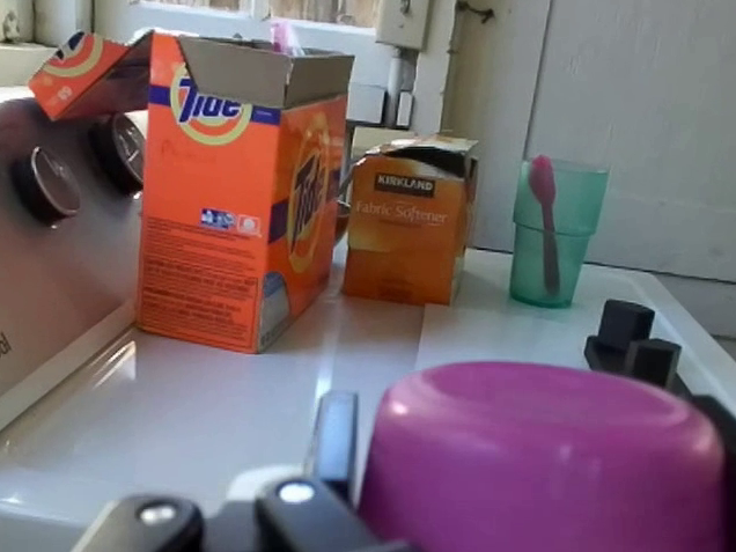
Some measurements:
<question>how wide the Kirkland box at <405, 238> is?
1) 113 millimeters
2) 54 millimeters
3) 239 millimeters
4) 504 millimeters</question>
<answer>1) 113 millimeters</answer>
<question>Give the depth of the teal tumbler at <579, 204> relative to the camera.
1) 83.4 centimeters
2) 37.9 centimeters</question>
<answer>1) 83.4 centimeters</answer>
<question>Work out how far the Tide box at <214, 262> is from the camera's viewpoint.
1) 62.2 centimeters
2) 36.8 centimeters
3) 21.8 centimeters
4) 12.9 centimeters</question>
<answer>1) 62.2 centimeters</answer>
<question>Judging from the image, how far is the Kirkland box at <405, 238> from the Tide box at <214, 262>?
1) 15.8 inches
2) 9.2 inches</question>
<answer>2) 9.2 inches</answer>
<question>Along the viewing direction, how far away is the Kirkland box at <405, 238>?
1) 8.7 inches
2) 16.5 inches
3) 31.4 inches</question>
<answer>3) 31.4 inches</answer>
